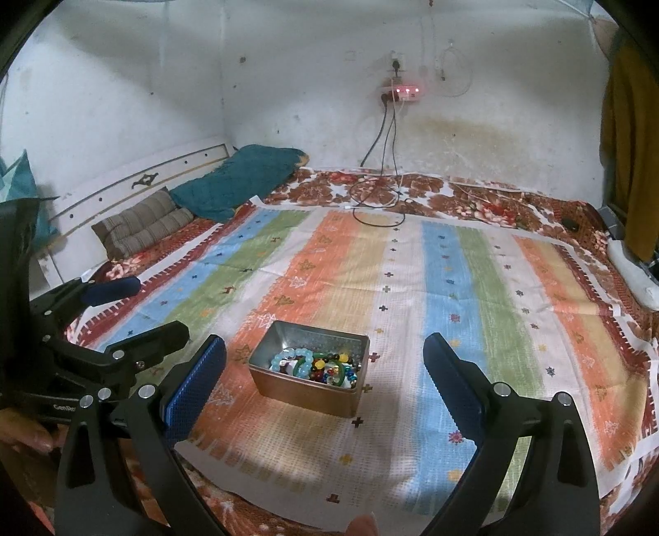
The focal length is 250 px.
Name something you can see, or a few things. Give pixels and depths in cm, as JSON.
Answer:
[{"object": "tin", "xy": [305, 398], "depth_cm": 28.0}]

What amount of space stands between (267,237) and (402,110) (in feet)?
2.599

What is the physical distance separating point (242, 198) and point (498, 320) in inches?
35.91

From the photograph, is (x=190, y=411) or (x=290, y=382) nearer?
(x=190, y=411)

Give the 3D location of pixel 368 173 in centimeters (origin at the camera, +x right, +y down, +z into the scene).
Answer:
(18.2, -44.3, 109.3)

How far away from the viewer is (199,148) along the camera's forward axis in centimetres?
106.5

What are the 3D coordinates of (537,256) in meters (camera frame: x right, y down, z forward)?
(0.637, -0.042, 0.576)

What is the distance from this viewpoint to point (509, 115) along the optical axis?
719 millimetres

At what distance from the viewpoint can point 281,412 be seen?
28.8 centimetres

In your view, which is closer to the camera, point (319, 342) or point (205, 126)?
point (319, 342)

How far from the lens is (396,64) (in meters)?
0.785

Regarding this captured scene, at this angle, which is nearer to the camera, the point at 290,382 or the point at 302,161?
the point at 290,382

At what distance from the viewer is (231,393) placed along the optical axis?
12.01 inches

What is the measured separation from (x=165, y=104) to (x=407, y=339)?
1306 mm

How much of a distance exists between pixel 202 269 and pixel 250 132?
0.964 meters

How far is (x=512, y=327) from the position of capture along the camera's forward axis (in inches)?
14.84

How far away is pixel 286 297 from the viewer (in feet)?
1.604

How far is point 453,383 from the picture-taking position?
0.081 metres
